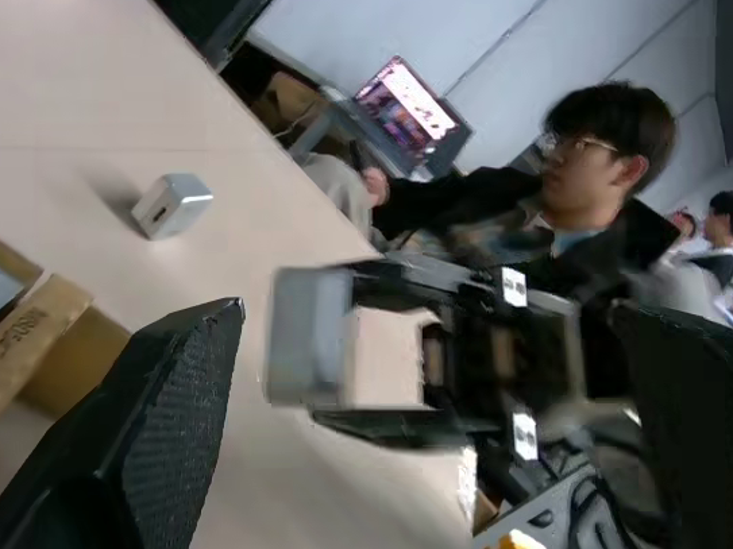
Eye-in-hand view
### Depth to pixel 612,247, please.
I'd say 960 mm.

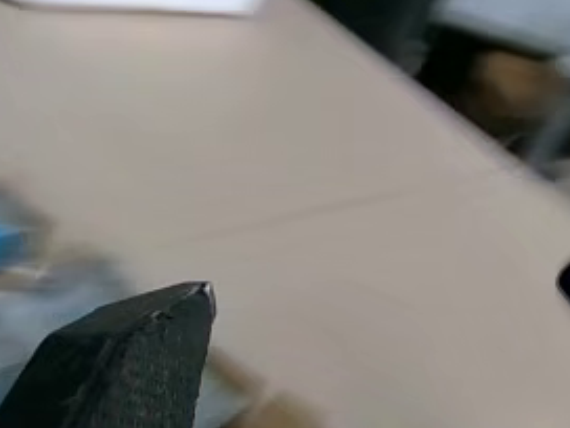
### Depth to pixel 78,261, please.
I'd say 284 mm.

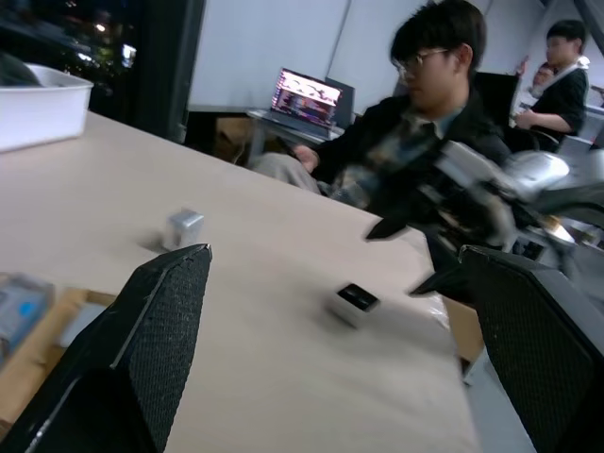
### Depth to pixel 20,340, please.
I'd say 202 mm.

